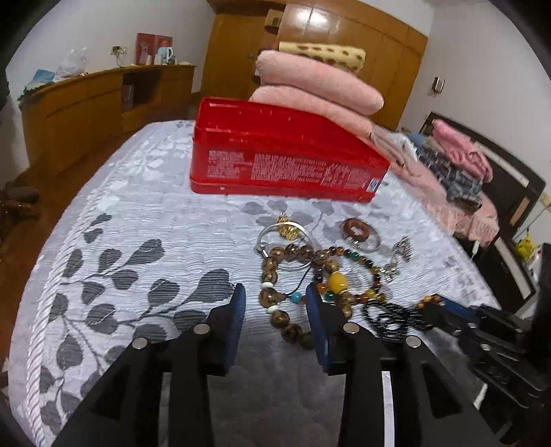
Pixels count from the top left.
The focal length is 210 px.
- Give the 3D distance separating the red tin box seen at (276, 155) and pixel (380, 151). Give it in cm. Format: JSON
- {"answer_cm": 89.9}
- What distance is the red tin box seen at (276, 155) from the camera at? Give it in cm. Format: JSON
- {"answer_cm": 19.6}
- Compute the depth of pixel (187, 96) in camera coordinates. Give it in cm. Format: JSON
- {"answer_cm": 215.2}
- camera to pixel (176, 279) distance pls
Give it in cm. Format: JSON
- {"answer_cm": 12.9}
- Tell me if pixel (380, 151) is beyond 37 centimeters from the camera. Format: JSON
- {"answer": true}
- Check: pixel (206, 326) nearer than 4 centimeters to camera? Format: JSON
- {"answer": false}
